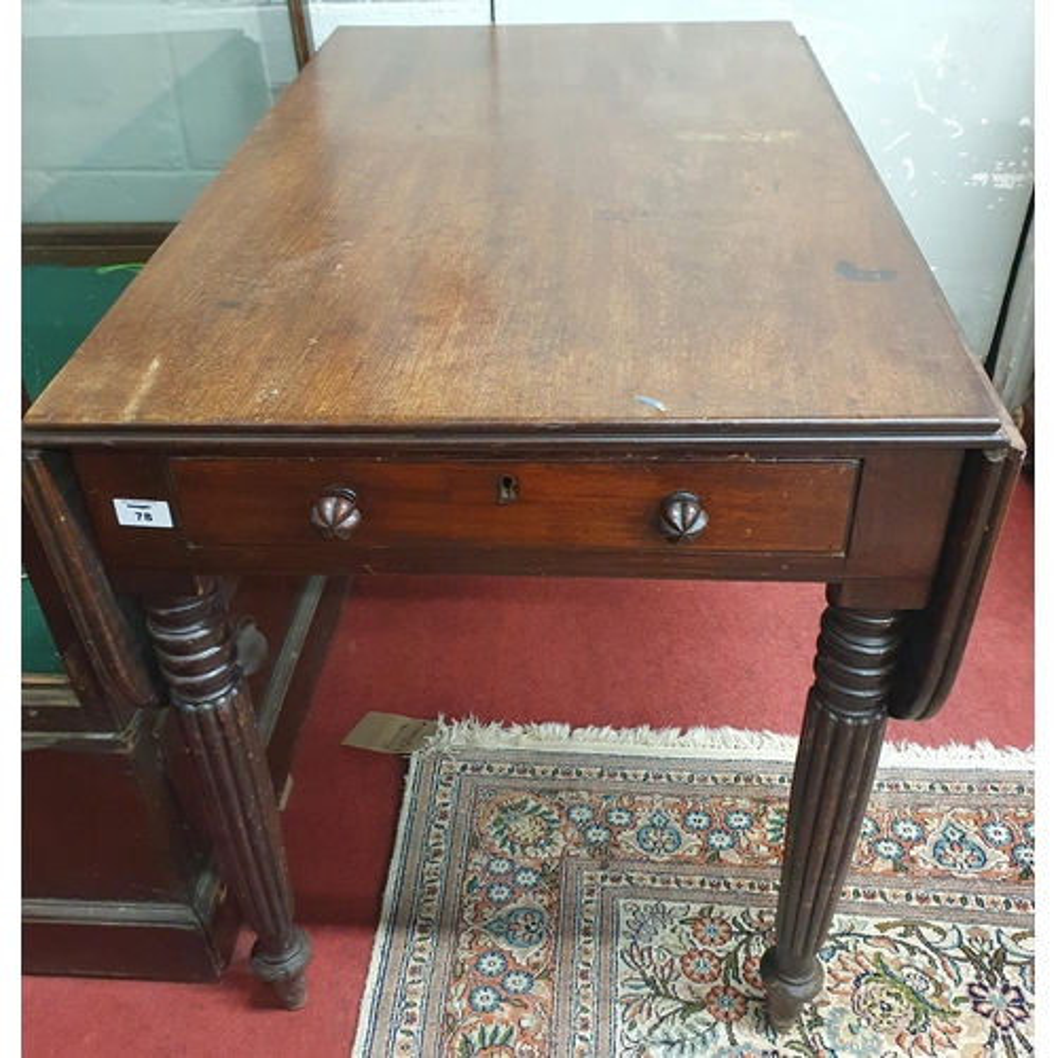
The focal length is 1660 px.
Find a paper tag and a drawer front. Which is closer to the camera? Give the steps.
Paper tag: pixel (390, 733), depth ≈ 161.3 cm
Drawer front: pixel (519, 502), depth ≈ 103.6 cm
Compare the depths: 103.6 < 161.3
Answer: drawer front
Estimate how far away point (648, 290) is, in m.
1.11
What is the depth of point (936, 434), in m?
0.99
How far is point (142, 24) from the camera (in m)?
1.50
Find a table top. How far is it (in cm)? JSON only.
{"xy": [540, 252], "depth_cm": 115.4}
